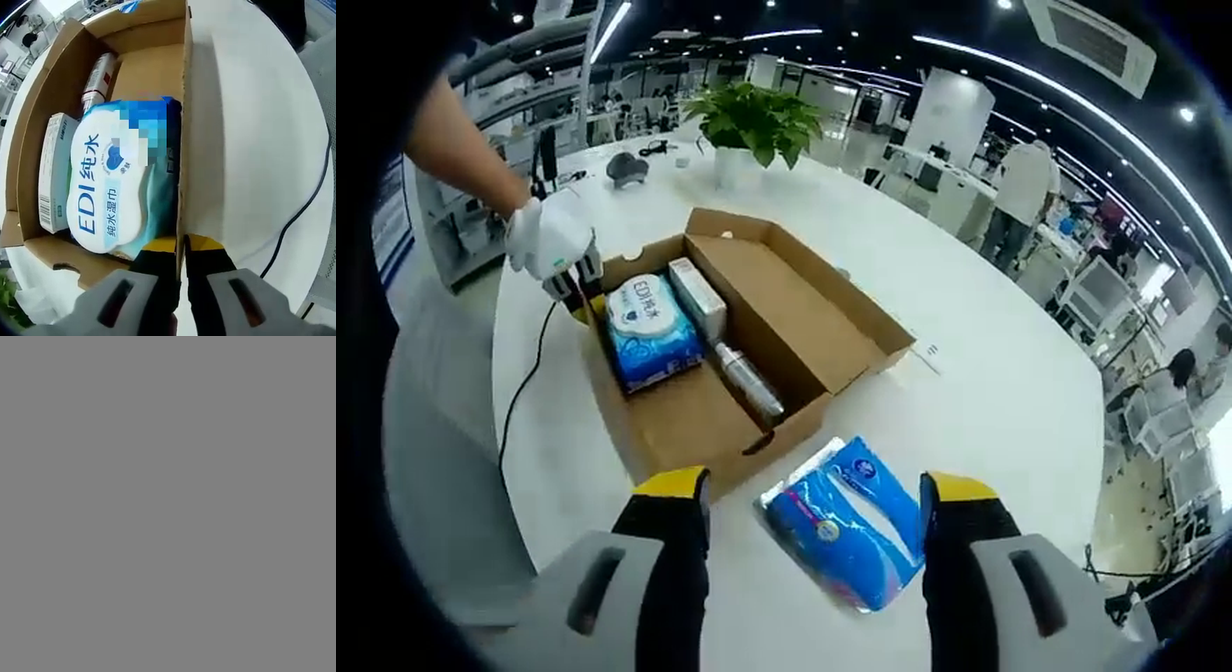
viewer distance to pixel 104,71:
0.156 m
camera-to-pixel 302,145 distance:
0.115 m
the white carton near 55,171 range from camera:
0.108 m
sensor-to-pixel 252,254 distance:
0.115 m
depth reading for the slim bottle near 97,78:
0.151 m
